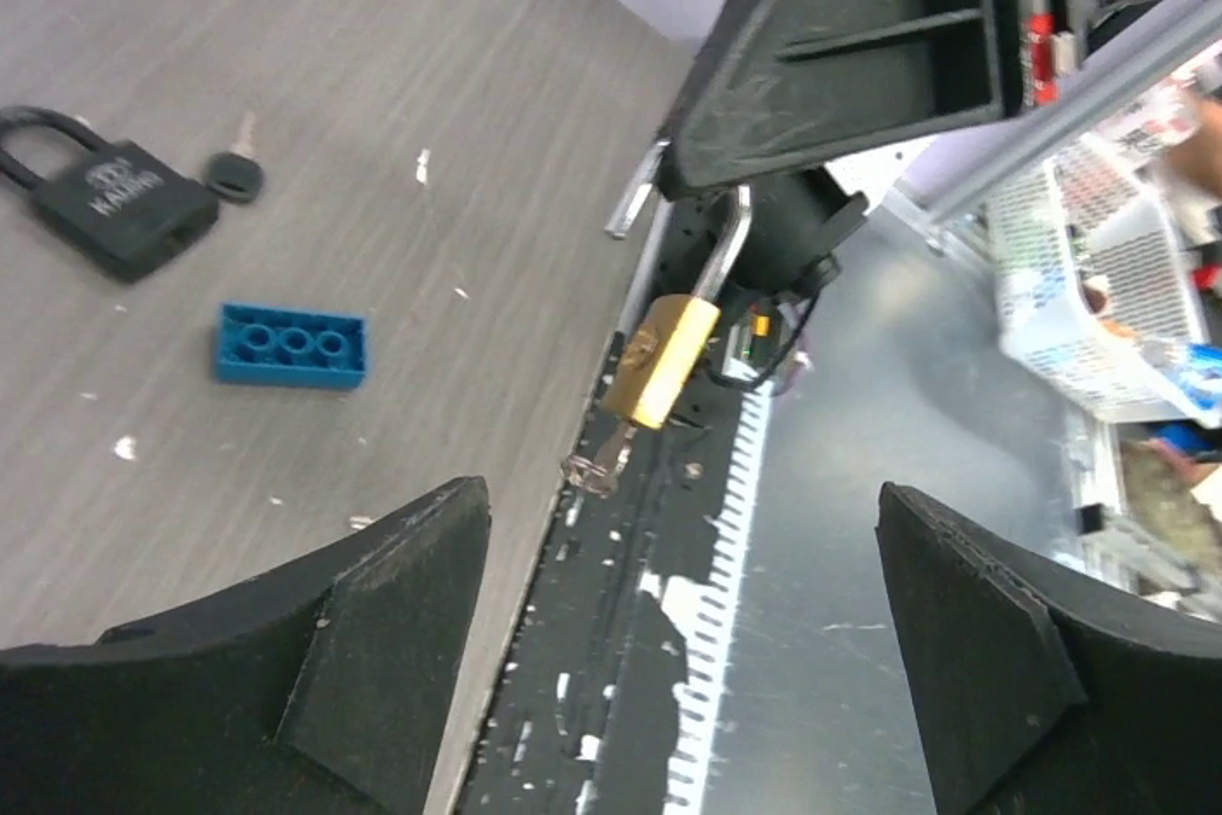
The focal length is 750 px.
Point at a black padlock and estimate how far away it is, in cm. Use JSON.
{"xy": [120, 205], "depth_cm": 33.2}
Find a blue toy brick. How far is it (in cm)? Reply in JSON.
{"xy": [298, 348], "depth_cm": 36.6}
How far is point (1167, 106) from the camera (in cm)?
85.4
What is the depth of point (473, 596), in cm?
13.9
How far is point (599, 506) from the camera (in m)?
0.44
